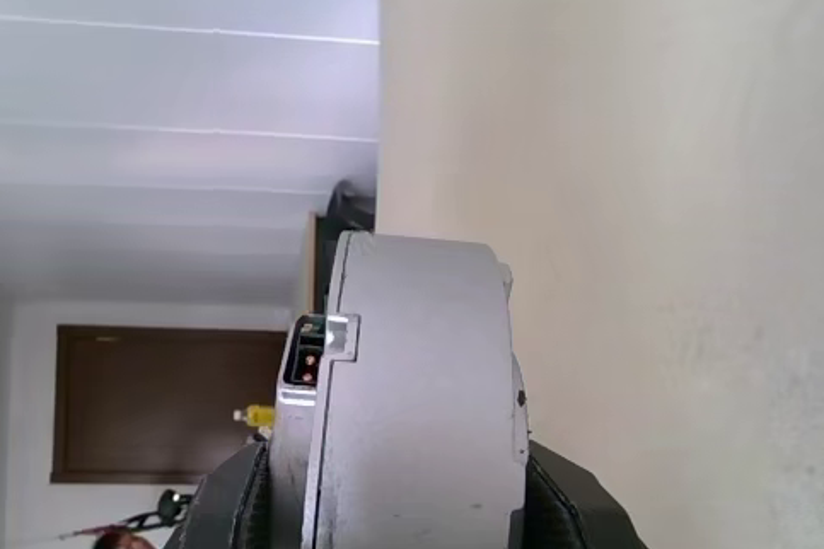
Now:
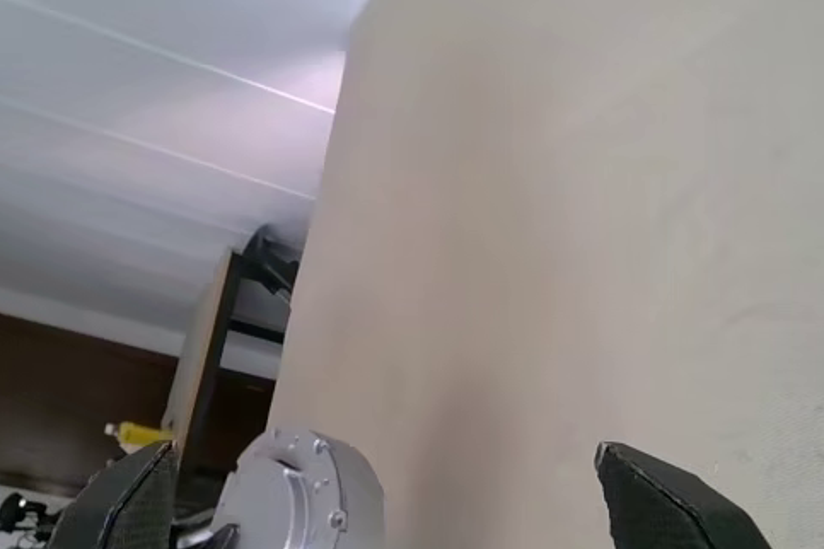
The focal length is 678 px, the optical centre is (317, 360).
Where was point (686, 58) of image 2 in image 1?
out of view
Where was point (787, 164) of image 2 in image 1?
out of view
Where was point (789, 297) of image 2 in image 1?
out of view
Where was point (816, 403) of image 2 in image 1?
out of view
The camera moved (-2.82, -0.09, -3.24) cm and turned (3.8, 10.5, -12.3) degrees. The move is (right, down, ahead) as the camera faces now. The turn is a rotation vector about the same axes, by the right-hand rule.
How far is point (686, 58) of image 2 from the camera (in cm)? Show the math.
Match in image 1: out of view, so can't triangulate
Estimated depth: about 24.4 cm
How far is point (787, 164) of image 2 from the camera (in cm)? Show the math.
Match in image 1: out of view, so can't triangulate
Estimated depth: about 19.2 cm
